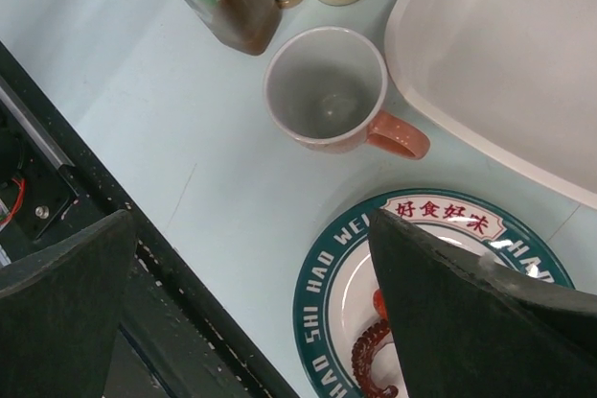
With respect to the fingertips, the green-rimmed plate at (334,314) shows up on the right side of the frame.
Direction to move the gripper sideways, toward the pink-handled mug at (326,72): right.
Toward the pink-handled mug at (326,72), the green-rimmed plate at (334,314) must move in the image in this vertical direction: up.
